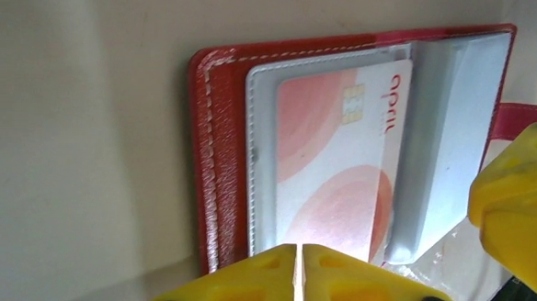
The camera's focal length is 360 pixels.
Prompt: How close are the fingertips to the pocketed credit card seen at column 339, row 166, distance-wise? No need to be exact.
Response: Looks like 3 cm.

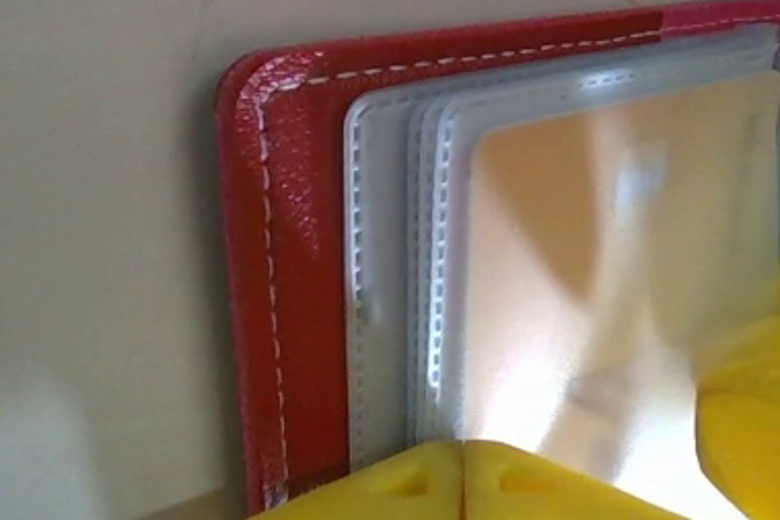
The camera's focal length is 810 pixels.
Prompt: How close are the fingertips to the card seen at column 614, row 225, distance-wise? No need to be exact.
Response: Looks like 4 cm.

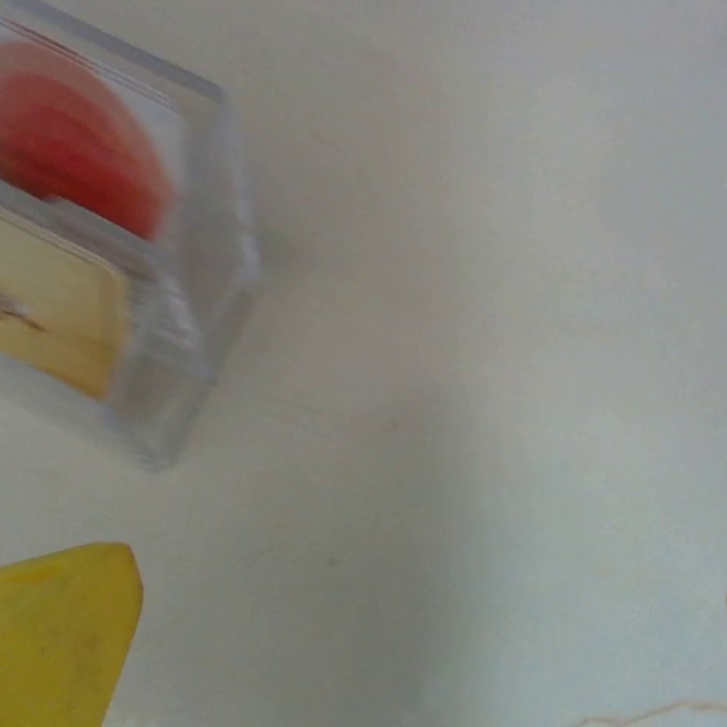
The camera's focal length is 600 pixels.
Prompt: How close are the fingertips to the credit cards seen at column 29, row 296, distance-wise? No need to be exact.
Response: Looks like 11 cm.

